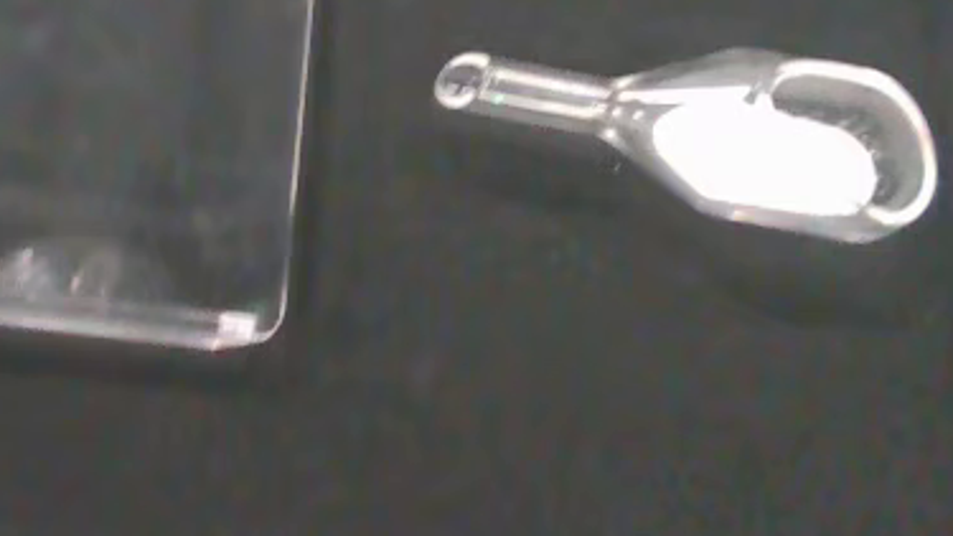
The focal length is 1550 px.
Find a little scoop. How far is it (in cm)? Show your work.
Position in the image: (761, 138)
Edge pixels: (437, 77), (936, 170)
Size in the image = sqrt((936 - 437)^2 + (170 - 77)^2) = 508 px
True size: about 10.7 cm
Distance from the camera = focal length * true size / size in the image = 1550 * 10.7 / 508 = 32.6 cm
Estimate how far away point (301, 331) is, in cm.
31.0
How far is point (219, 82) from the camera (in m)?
0.327
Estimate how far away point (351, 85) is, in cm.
33.3
